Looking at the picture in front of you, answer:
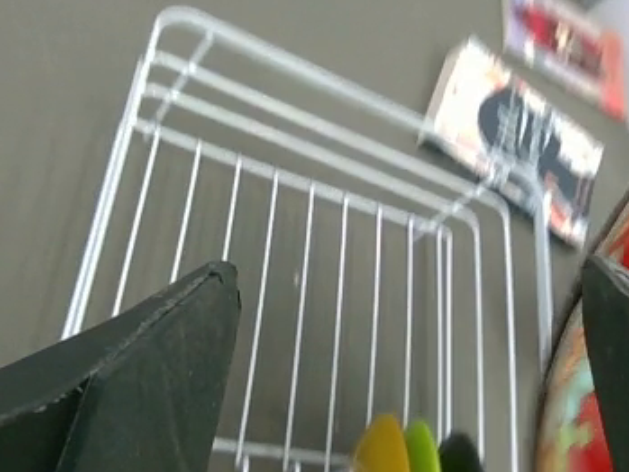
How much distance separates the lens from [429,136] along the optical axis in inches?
24.82

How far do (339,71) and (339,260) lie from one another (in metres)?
0.181

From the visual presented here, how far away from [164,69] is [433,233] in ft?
0.842

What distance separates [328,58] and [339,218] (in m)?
0.156

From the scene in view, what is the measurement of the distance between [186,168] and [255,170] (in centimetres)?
5.3

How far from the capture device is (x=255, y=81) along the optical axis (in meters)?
0.570

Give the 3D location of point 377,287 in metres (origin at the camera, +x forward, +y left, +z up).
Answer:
(0.550, -0.050, -0.039)

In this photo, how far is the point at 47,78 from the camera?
485mm

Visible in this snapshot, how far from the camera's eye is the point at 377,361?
0.530m

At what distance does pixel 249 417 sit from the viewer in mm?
467

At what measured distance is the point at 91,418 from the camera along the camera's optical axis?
0.292 ft

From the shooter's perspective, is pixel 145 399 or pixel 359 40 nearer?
pixel 145 399

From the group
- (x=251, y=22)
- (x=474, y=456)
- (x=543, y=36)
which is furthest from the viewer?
(x=543, y=36)

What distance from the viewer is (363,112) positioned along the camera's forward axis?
618 mm

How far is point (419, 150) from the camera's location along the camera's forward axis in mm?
634

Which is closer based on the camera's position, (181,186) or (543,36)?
(181,186)

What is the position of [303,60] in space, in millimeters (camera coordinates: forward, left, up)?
(605, 9, 152)

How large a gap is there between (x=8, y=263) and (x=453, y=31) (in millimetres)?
496

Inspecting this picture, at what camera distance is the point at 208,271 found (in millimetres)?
141

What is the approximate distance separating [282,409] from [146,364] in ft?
1.269

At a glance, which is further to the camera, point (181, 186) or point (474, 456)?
point (181, 186)

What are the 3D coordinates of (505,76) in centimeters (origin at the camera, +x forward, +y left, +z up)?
(68.9, -19.4, 16.2)

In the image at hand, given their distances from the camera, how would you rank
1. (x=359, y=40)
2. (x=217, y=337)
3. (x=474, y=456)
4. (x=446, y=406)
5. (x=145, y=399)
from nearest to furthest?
(x=145, y=399)
(x=217, y=337)
(x=474, y=456)
(x=446, y=406)
(x=359, y=40)
